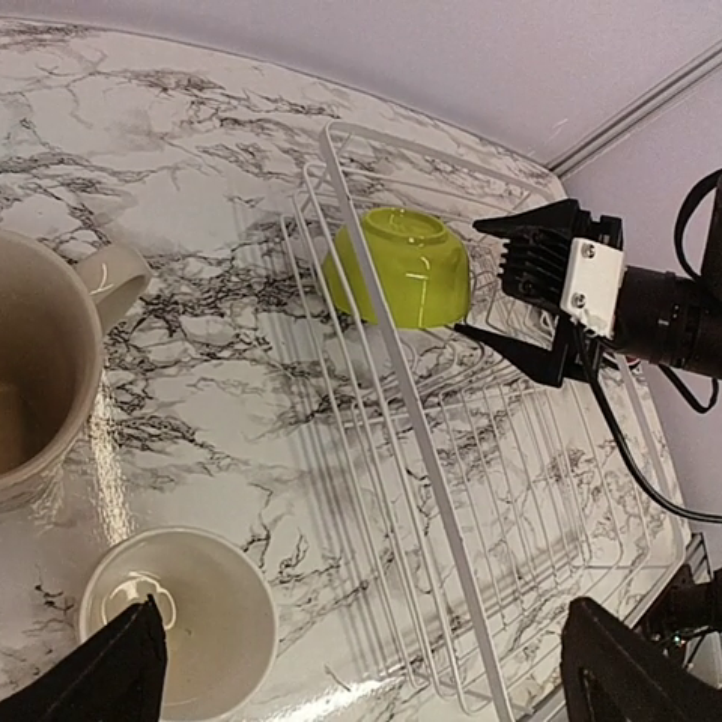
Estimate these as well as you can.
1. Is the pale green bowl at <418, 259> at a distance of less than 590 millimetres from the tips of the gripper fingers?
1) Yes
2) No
1
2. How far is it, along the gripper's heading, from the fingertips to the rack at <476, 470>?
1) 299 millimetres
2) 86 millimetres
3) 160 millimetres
1
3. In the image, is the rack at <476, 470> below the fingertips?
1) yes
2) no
2
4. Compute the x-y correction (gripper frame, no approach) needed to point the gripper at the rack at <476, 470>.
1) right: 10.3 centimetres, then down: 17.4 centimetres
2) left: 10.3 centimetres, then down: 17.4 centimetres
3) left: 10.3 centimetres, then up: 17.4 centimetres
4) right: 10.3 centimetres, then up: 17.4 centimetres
1
